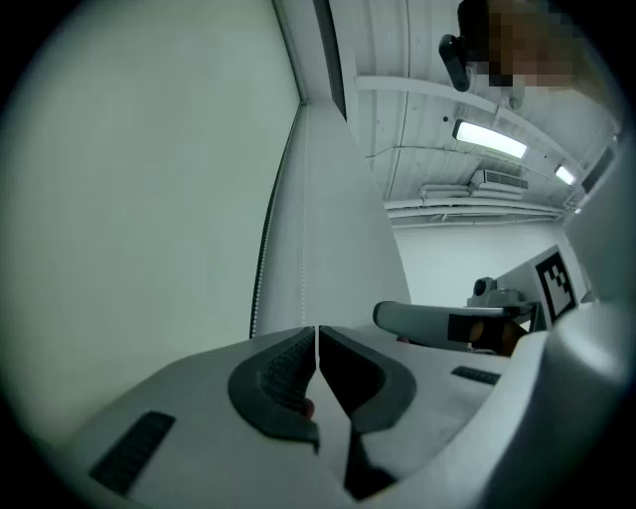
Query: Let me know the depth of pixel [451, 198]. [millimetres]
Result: 1547 millimetres
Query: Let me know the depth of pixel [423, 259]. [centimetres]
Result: 183.7 centimetres
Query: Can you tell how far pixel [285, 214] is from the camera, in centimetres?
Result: 29.7 centimetres
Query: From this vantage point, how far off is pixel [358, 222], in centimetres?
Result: 25.8 centimetres
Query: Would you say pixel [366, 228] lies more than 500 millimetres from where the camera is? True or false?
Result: false
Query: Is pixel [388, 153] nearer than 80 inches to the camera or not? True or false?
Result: true
